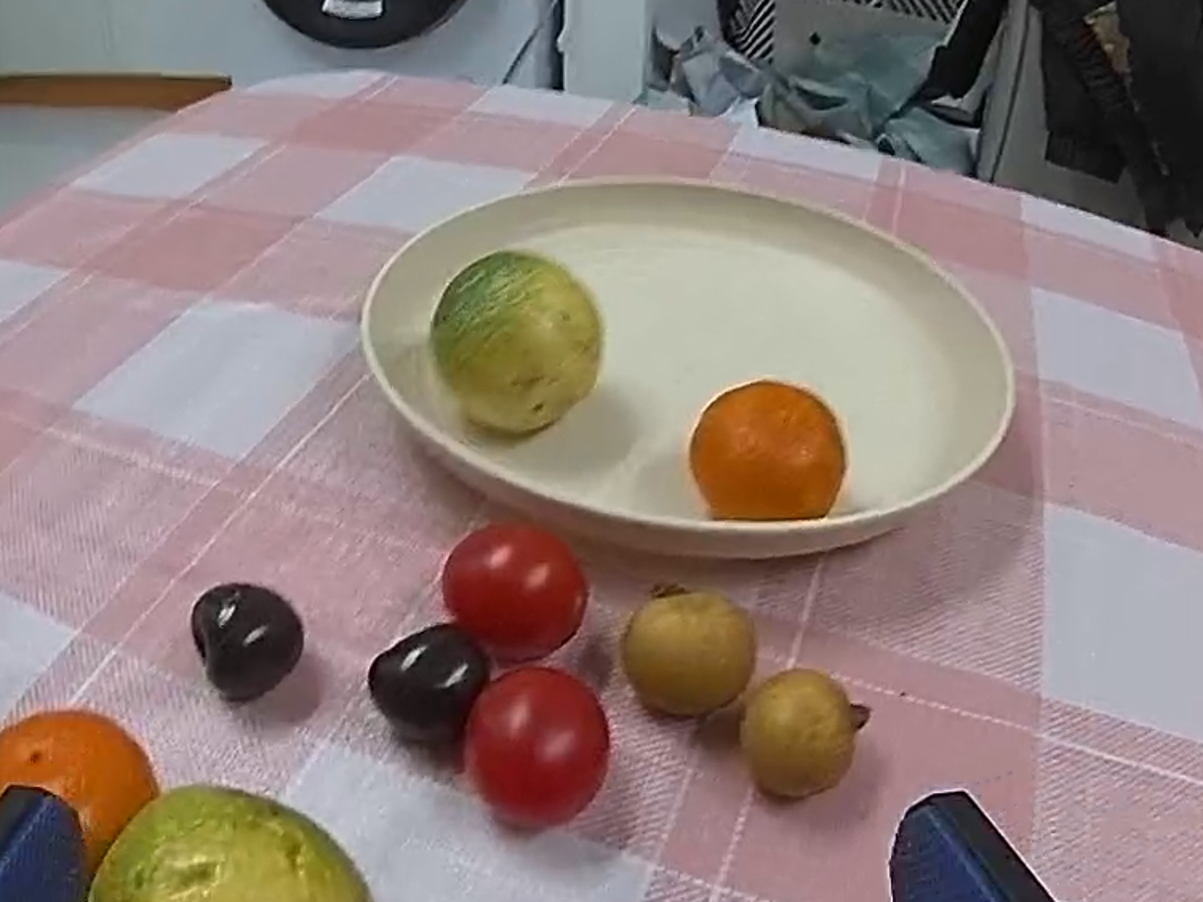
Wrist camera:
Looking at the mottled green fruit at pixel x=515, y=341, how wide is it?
45 mm
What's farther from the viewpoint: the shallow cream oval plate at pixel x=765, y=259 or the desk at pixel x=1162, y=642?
Probably the shallow cream oval plate.
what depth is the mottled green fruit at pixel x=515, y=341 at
Depth: 239 mm.
